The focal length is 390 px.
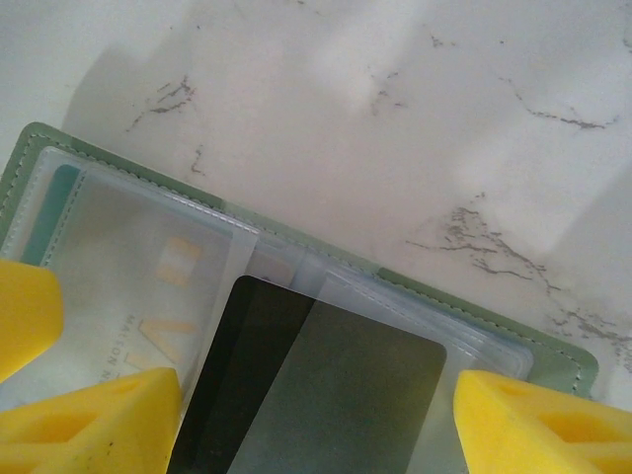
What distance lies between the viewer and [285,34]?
0.343 ft

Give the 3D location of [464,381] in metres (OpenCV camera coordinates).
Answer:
(0.034, 0.032, 0.088)

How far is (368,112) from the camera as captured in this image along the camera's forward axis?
0.102 meters

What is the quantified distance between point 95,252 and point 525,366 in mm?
117

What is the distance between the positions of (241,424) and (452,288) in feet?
0.210

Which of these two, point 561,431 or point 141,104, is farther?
point 141,104

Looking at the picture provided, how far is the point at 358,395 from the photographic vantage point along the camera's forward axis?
98 millimetres

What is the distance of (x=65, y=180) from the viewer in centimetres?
10.8

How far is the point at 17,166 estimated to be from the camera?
0.359 ft

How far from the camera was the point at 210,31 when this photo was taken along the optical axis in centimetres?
10.6

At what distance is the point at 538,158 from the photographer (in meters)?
0.099

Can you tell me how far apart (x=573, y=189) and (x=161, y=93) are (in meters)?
0.112

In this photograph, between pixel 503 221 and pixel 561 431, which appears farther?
pixel 503 221

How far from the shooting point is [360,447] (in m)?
0.097

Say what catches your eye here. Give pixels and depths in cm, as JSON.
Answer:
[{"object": "grey-green card holder", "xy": [568, 371], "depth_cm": 9.7}, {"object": "dark card", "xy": [326, 385], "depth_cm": 9.8}]

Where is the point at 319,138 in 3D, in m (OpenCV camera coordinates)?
(0.001, -0.027, 0.103)

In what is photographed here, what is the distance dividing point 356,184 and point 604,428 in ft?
0.233

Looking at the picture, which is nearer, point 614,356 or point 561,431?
point 561,431
